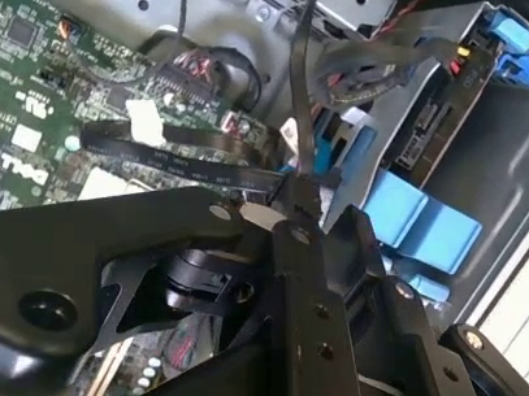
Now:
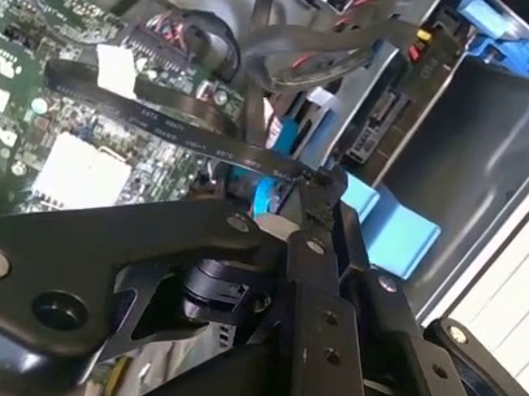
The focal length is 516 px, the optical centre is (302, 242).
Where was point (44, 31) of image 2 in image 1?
[77, 73]
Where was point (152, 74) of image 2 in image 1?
[180, 108]
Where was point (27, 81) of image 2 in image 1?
[59, 120]
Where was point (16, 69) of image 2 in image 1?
[48, 110]
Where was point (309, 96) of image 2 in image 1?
[343, 116]
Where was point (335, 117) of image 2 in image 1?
[374, 132]
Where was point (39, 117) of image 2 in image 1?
[71, 154]
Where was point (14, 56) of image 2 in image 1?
[47, 97]
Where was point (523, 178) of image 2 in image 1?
out of view
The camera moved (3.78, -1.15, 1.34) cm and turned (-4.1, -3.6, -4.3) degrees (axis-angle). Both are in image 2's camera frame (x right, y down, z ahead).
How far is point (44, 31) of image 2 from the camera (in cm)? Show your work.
Same point in image 1: (77, 73)
Lens distortion: small
Corrected for the turn = (77, 73) rotated by (4.1, 3.6, 4.3) degrees = (124, 20)
Parallax in x = 124 - 44 = 80 px
Pixels from centre = 124 - 302 = -178 px
Depth = (focal length * move right - pixels from centre * move ahead) / parallax = (516 * 3.78 - (-178) * 1.34) / 80 = (1950.48 - (-238.52)) / 80 = 2189 / 80 = 27.4 cm
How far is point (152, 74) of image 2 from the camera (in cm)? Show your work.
Same point in image 1: (180, 108)
Lens distortion: small
Corrected for the turn = (180, 108) rotated by (4.1, 3.6, 4.3) degrees = (223, 62)
Parallax in x = 223 - 152 = 71 px
Pixels from centre = 223 - 302 = -79 px
Depth = (focal length * move right - pixels from centre * move ahead) / parallax = (516 * 3.78 - (-79) * 1.34) / 71 = (1950.48 - (-105.86)) / 71 = 2056.34 / 71 = 29.0 cm
